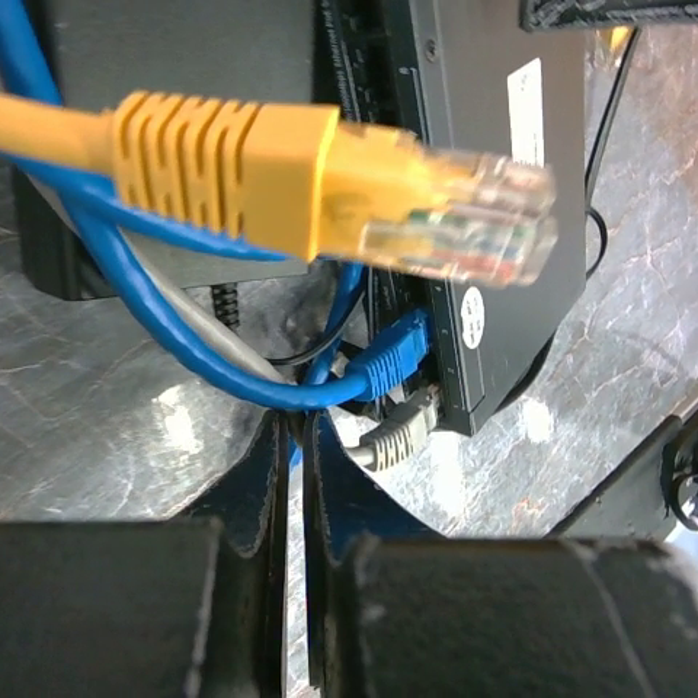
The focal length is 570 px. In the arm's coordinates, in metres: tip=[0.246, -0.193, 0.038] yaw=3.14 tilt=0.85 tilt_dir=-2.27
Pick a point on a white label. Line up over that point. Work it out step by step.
White label: at (524, 83)
Going straight down, the gripper lands at: (236, 389)
Error right in the image ≈ 0.079 m
Error up in the image ≈ 0.089 m
Image right, in the arm's axes = (cos(yaw), sin(yaw)) = (cos(3.14), sin(3.14)) = (-1.000, 0.002)
Image up, in the arm's axes = (-sin(yaw), cos(yaw)) = (-0.002, -1.000)
Move = error right × image right + error up × image up = 0.079 × (-1.000, 0.002) + 0.089 × (-0.002, -1.000) = (-0.079, -0.089) m
Goal = tip + move = (0.246, -0.193) + (-0.079, -0.089) = (0.167, -0.282) m
Distance to move = √((-0.079)² + (-0.089)²) = 0.119 m
Lined up to begin with (within 0.02 m)? 0.119 ≥ 0.02, so no
